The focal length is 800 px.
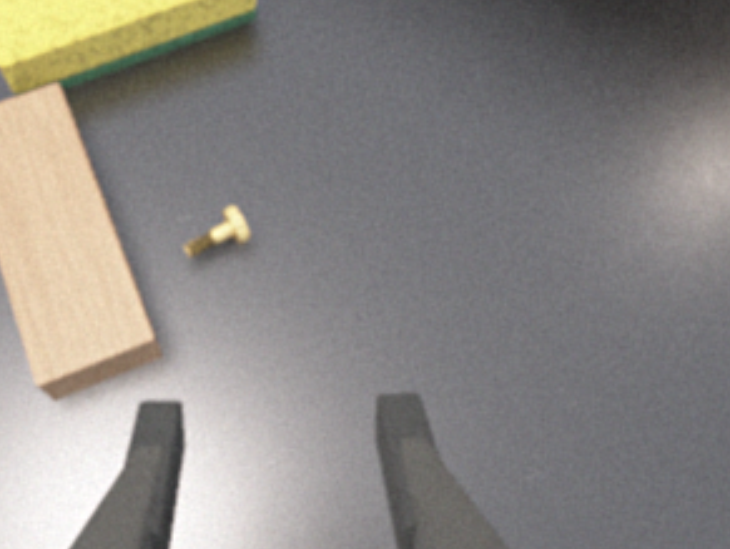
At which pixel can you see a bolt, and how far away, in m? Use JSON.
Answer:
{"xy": [222, 234], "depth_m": 0.293}

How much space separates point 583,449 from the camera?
283 millimetres

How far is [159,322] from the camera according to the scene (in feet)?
0.946

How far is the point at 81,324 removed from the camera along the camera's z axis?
0.264 meters

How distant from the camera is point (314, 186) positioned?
315mm

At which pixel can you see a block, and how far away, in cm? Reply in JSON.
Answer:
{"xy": [56, 244], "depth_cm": 27.5}
